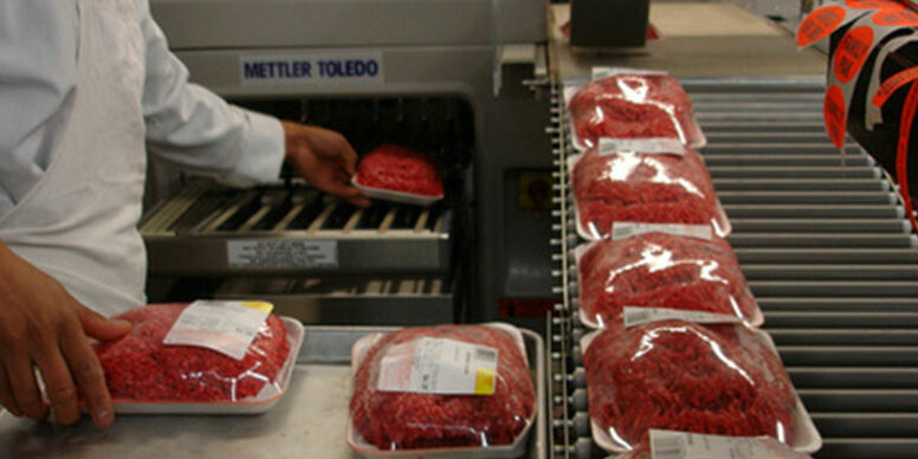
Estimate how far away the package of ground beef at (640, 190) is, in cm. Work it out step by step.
Edges: (572, 196), (715, 191)
True span ≈ 23.5 cm
Span in the image = sqrt((715 - 572)^2 + (196 - 191)^2) = 143 px
Focal length ≈ 810 px
Depth = focal length * true span / span in the image = 810 * 23.5 / 143 = 133.1 cm
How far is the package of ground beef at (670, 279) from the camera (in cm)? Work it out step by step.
Edges: (578, 280), (746, 279)
True span ≈ 23.5 cm
Span in the image = sqrt((746 - 578)^2 + (280 - 279)^2) = 168 px
Depth = focal length * true span / span in the image = 810 * 23.5 / 168 = 113.3 cm
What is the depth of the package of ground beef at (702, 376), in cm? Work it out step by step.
Edges: (586, 386), (789, 379)
True span ≈ 23.0 cm
Span in the image = sqrt((789 - 586)^2 + (386 - 379)^2) = 203 px
Depth = focal length * true span / span in the image = 810 * 23.0 / 203 = 91.8 cm
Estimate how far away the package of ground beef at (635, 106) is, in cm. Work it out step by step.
Edges: (567, 113), (694, 112)
True span ≈ 23.9 cm
Span in the image = sqrt((694 - 567)^2 + (113 - 112)^2) = 127 px
Depth = focal length * true span / span in the image = 810 * 23.9 / 127 = 152.4 cm
